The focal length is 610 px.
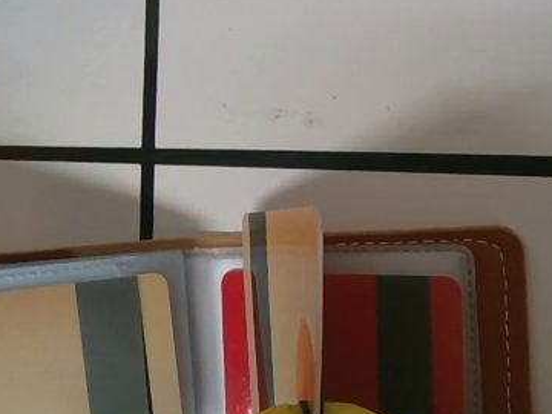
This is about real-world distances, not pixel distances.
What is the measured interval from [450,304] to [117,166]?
0.288ft

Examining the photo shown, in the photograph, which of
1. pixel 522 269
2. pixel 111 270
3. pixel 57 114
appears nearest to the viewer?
pixel 522 269

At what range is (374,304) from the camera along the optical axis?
0.387 feet

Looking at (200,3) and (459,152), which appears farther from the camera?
(200,3)

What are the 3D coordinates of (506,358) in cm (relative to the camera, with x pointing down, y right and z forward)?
(2.9, 4.4, 11.4)

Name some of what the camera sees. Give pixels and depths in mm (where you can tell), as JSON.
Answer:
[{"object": "red card", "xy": [417, 351], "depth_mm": 115}, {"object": "tan credit card", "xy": [284, 295]}]

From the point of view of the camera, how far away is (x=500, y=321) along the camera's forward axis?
11.4 cm

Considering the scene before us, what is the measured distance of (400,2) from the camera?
12.3 cm

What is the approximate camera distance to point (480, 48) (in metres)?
0.117

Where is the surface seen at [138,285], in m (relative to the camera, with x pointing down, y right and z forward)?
(0.017, -0.030, 0.135)

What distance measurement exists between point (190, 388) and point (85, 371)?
2.4 cm

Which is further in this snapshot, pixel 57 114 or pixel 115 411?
pixel 57 114

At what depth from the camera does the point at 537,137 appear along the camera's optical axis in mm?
113

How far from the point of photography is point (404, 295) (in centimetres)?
11.7

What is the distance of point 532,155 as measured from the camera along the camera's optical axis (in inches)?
4.46

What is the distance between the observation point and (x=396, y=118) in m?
0.124

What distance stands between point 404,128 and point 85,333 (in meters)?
0.082

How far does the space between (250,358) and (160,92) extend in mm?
67
